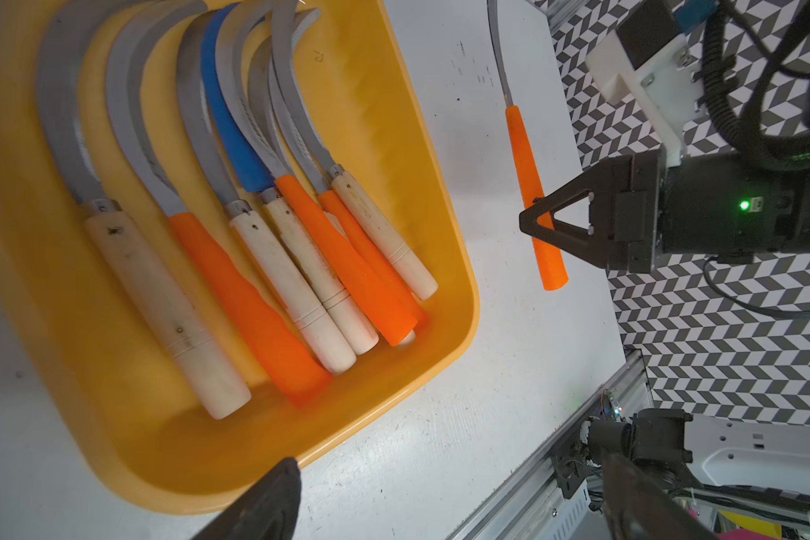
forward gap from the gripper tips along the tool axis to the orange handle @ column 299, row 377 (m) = 0.105
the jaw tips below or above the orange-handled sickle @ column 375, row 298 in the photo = below
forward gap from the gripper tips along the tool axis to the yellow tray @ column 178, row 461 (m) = 0.051
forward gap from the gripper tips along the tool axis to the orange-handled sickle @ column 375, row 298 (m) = 0.146
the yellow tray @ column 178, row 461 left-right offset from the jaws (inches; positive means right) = -5.6
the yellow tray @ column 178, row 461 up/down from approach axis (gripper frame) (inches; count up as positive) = -2.9
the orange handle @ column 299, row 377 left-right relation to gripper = left
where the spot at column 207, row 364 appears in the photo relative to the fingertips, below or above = above
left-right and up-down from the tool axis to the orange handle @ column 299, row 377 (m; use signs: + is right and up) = (-0.092, -0.066)
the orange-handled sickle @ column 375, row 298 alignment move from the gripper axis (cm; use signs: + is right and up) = (-4.0, -2.8)
